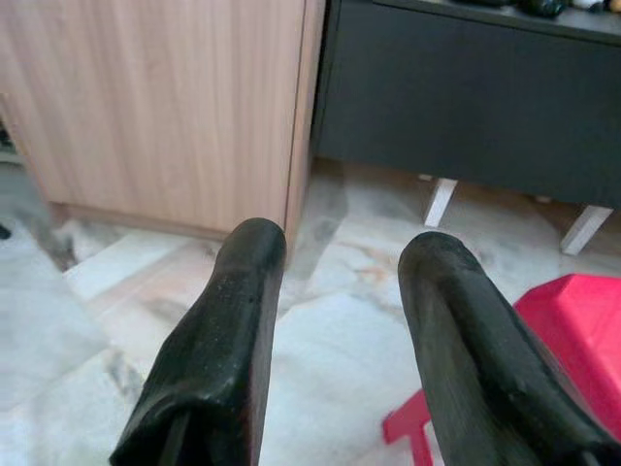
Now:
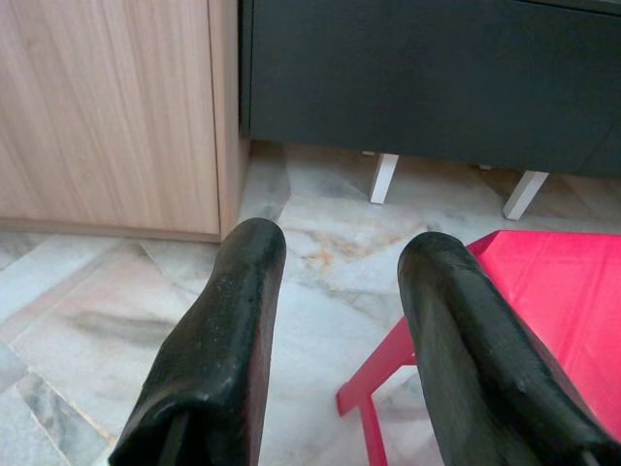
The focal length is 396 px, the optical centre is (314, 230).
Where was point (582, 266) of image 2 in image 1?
out of view
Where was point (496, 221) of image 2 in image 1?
[551, 255]
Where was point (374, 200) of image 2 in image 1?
[428, 223]
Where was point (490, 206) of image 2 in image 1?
[546, 239]
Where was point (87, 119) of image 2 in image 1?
[184, 130]
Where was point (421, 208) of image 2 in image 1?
[475, 235]
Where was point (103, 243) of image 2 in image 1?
[178, 240]
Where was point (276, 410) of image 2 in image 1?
[323, 408]
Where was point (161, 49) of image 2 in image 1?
[256, 73]
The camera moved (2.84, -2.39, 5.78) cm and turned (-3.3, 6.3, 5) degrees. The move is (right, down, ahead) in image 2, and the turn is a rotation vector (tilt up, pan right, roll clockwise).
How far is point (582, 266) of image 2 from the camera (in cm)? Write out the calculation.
Same point in image 1: out of view, so can't triangulate
Depth ~ 35.4 cm
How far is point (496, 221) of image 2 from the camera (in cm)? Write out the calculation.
Same point in image 1: (551, 255)
Lens distortion: small
With the camera's turn undone = (551, 255) rotated by (3.3, -6.3, -5) degrees = (495, 214)
Parallax in y = 214 - 221 = -7 px, too small to triangulate
Depth ~ 113.4 cm
